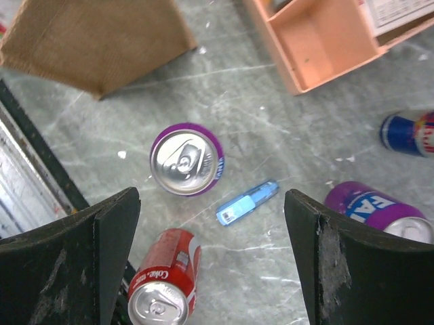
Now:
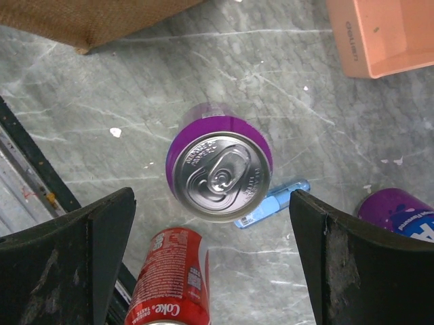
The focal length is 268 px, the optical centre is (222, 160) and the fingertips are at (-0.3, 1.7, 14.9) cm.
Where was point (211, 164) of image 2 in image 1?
[177, 153]
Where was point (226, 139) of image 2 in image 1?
[185, 135]
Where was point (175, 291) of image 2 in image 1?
[166, 263]
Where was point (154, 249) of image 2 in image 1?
[153, 243]
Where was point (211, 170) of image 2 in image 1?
[177, 157]
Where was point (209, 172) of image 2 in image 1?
[176, 159]
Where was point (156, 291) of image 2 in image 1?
[151, 264]
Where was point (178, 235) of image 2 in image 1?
[173, 232]
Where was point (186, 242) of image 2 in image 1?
[179, 236]
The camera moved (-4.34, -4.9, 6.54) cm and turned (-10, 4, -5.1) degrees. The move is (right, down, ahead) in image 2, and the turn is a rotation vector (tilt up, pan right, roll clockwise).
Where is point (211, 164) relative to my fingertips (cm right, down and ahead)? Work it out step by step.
In image 1: (177, 153)
Lens distortion: small
Corrected for the turn = (177, 153) rotated by (10, -4, 5.1) degrees = (159, 100)
Shift in y = 100 - 164 = -64 px
Pixels from centre = 100 - 160 = -60 px
Depth = (focal length · move down - pixels from centre · move ahead) / shift = (268 · (-4.9) - (-60) · 6.54) / (-64) = (-1313.2 - (-392.4)) / (-64) = -920.8 / (-64) = 14.4 cm
Right of the camera = (x - centre x) · depth / focal length = (211 - 222) · 14.4 / 268 = -0.6 cm
Down from the camera = (y - centre y) · depth / focal length = (164 - 160) · 14.4 / 268 = 0.2 cm
Offset = (right, down, depth) - fingertips = (-0.6, 0.2, 14.4) - (-0.3, 1.7, 14.9) = (-0.3, -1.5, -0.5) cm
Is that point where the fingertips would close? maybe
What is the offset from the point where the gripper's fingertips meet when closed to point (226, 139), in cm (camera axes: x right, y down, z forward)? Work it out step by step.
In image 1: (185, 135)
Lens distortion: small
Corrected for the turn = (185, 135) rotated by (10, -4, 5.1) degrees = (169, 82)
Shift in x = 169 - 226 = -57 px
Pixels from centre = 169 - 222 = -53 px
Depth = (focal length · move right - pixels from centre · move ahead) / shift = (268 · (-4.34) - (-53) · 6.54) / (-57) = (-1163.12 - (-346.62)) / (-57) = -816.5 / (-57) = 14.3 cm
Right of the camera = (x - centre x) · depth / focal length = (226 - 222) · 14.3 / 268 = 0.2 cm
Down from the camera = (y - centre y) · depth / focal length = (139 - 160) · 14.3 / 268 = -1.1 cm
Offset = (right, down, depth) - fingertips = (0.2, -1.1, 14.3) - (-0.3, 1.7, 14.9) = (0.5, -2.8, -0.6) cm
Is that point where the fingertips would close? no
